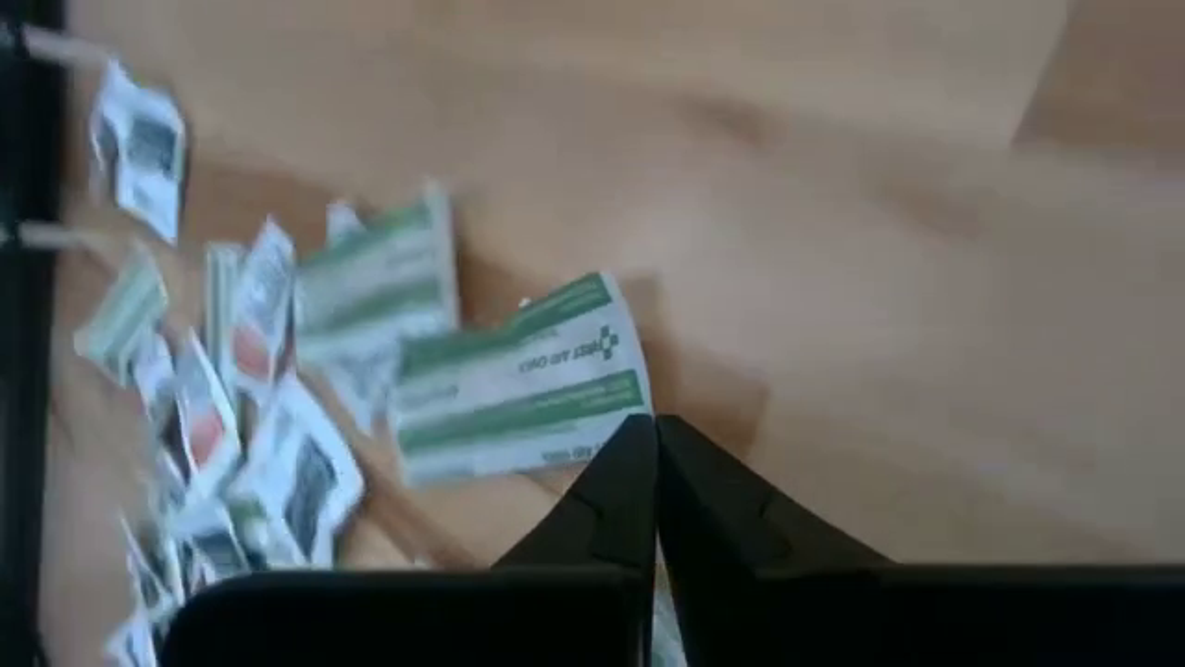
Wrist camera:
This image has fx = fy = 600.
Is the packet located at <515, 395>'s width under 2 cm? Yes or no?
no
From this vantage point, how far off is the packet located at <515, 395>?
13.5 cm
